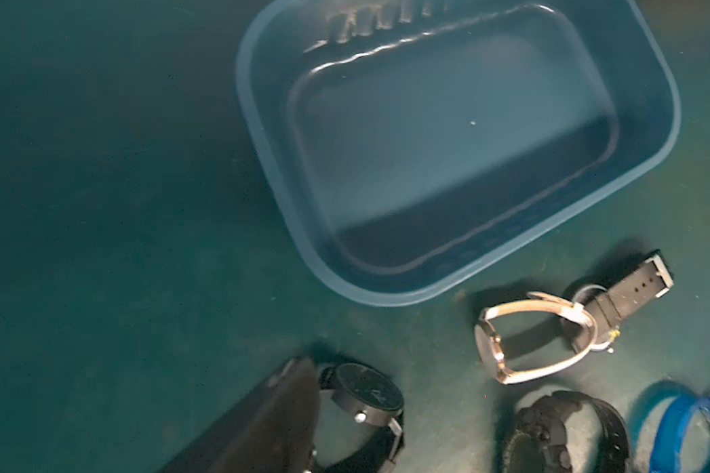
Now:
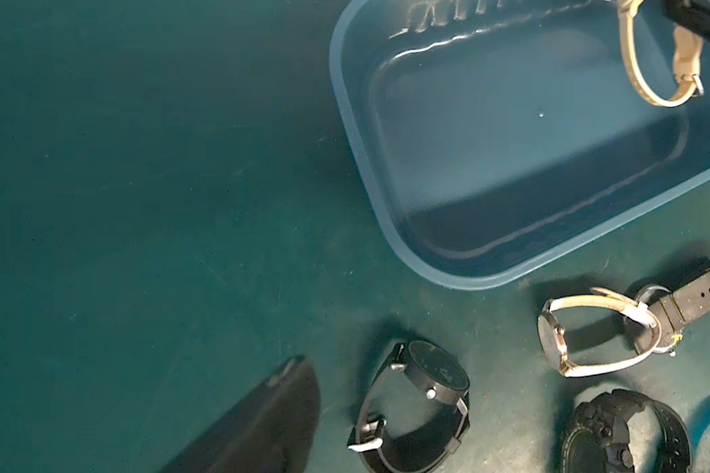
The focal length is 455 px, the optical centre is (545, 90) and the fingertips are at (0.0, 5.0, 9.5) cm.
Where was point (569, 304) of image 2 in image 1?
[505, 311]
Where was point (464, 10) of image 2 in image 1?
[388, 19]
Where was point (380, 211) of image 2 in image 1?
[297, 234]
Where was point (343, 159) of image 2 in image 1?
[256, 180]
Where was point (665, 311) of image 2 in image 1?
[601, 309]
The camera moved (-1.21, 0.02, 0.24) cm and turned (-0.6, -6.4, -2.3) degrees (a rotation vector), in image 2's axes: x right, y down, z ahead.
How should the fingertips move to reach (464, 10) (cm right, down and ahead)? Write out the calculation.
Match in image 1: (388, 19)
Lens distortion: small
Corrected for the turn = (388, 19) rotated by (0.6, 6.4, 2.3) degrees = (446, 11)
Shift in x = 446 − 464 = -18 px
Pixels from centre = 446 − 545 = -99 px
Depth = (focal length × move right − pixels from centre × move ahead) ÷ shift = (455 × (-1.21) − (-99) × 0.24) ÷ (-18) = (-550.55 − (-23.76)) ÷ (-18) = -526.79 ÷ (-18) = 29.3 cm
Right of the camera ≈ -5.3 cm
Down from the camera ≈ -4.8 cm
Offset = (right, down, depth) − fingertips = (-5.3, -4.8, 29.3) − (0.0, 5.0, 9.5) = (-5.3, -9.8, 19.8) cm
Is that point where the fingertips would close? no
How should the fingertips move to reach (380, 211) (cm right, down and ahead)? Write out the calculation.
Match in image 1: (297, 234)
Lens distortion: small
Corrected for the turn = (297, 234) rotated by (0.6, 6.4, 2.3) degrees = (355, 213)
Shift in x = 355 − 380 = -25 px
Pixels from centre = 355 − 545 = -190 px
Depth = (focal length × move right − pixels from centre × move ahead) ÷ shift = (455 × (-1.21) − (-190) × 0.24) ÷ (-25) = (-550.55 − (-45.6)) ÷ (-25) = -504.95 ÷ (-25) = 20.2 cm
Right of the camera ≈ -7.4 cm
Down from the camera ≈ 5.0 cm
Offset = (right, down, depth) − fingertips = (-7.4, 5.0, 20.2) − (0.0, 5.0, 9.5) = (-7.4, 0.0, 10.7) cm
Is that point where the fingertips would close? no
